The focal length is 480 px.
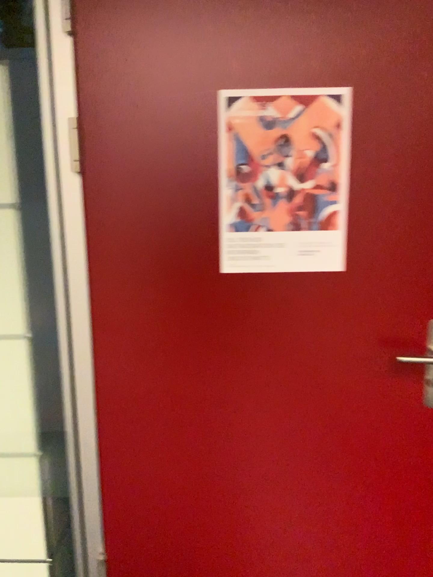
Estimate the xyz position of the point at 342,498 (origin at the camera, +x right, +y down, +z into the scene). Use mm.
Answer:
(341, 580, 1294)

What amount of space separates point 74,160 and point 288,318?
0.64m

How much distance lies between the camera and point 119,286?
118 cm

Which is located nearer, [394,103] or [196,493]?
[394,103]

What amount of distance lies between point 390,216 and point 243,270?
0.37 meters

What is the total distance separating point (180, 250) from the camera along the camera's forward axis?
116cm

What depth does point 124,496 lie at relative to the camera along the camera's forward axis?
50.7 inches

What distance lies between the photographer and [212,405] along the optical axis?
1.25 metres

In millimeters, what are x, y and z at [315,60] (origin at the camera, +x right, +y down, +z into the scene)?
(227, -502, 1093)

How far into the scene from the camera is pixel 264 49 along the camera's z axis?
108 centimetres

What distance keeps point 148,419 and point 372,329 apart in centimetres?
61

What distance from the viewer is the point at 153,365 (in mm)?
1222

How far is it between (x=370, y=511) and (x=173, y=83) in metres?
1.20

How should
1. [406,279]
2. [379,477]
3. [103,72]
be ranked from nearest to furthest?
[103,72] < [406,279] < [379,477]

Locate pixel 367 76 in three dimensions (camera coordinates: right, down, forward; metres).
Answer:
(0.34, -0.47, 1.09)

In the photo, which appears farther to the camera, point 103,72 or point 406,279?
point 406,279

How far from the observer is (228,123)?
1.11 meters

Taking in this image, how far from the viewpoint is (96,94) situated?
1100 mm

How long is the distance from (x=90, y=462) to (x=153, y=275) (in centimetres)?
53

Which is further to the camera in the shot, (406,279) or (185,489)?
(185,489)

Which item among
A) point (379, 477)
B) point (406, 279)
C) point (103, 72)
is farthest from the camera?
point (379, 477)

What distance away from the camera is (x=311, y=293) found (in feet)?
3.88

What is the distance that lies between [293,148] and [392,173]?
241 mm
